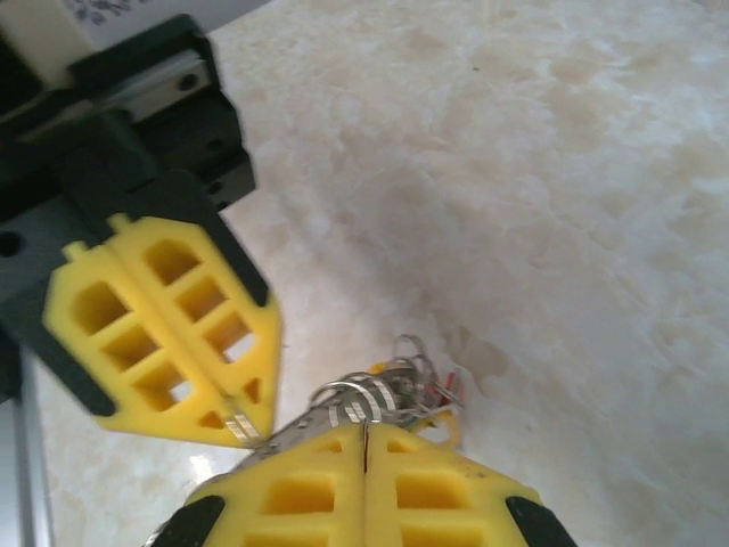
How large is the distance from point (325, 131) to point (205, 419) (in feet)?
1.128

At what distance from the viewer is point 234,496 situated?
65mm

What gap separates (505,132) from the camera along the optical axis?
1.199 ft

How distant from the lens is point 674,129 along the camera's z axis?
13.11 inches

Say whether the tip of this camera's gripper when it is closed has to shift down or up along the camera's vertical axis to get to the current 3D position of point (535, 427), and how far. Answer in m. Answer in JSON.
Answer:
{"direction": "down", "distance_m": 0.048}

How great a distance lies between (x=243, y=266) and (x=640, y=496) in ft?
0.759

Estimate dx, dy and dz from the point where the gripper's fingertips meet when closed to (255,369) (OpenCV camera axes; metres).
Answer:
(-0.028, -0.012, 0.019)

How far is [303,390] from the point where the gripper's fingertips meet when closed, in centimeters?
20.0

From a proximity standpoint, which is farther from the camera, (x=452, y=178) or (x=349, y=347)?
(x=452, y=178)

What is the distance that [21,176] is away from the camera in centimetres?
9.7

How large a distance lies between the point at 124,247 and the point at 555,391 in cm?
23.7

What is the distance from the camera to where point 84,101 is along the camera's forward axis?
110 mm

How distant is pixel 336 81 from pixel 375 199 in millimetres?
165

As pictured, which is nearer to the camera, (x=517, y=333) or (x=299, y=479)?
(x=299, y=479)

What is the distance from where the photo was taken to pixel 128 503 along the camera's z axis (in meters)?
0.271

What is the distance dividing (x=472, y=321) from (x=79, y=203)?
235 mm

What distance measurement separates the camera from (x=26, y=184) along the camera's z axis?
99 mm

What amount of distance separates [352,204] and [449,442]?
0.639ft

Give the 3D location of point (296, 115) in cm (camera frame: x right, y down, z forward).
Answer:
(-6.5, -15.6, 42.9)

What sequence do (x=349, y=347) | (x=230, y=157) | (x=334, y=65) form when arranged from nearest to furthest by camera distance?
(x=230, y=157) → (x=349, y=347) → (x=334, y=65)

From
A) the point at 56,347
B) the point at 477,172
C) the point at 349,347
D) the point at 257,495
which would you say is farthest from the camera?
the point at 477,172

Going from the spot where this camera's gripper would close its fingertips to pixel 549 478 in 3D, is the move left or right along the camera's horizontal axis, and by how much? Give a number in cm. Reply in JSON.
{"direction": "right", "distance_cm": 9.7}

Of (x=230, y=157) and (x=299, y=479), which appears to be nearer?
(x=299, y=479)

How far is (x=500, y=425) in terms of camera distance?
0.253m

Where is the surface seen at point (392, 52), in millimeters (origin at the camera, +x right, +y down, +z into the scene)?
(28, -228, 451)

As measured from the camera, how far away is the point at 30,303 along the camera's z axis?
0.314 feet

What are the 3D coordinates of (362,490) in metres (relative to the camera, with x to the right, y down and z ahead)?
(0.000, 0.031, 0.066)
